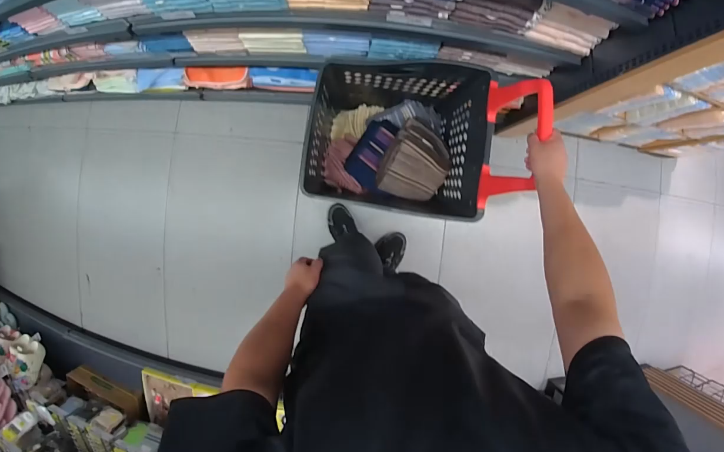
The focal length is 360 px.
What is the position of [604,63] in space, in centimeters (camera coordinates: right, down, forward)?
(59.6, -39.8, 68.0)

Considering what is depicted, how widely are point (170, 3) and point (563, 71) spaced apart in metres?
1.141

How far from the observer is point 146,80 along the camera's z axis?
1.262 metres

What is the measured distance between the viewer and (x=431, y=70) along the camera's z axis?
91.2cm

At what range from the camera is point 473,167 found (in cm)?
88.3

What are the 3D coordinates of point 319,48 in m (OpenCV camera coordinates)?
(-0.135, -0.517, 0.966)

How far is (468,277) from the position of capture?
1.556 metres

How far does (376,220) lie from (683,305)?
232.0 cm

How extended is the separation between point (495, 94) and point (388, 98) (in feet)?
1.672

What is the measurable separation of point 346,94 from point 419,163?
40.2 cm

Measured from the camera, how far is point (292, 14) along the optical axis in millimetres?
762

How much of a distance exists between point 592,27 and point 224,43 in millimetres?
1029

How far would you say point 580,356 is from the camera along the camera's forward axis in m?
0.308

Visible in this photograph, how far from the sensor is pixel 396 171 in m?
1.084

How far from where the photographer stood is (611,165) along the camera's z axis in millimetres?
1567

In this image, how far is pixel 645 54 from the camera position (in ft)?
1.712

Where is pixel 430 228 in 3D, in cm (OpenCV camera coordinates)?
(28.7, 1.1, 150.1)

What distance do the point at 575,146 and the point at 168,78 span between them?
75.18 inches
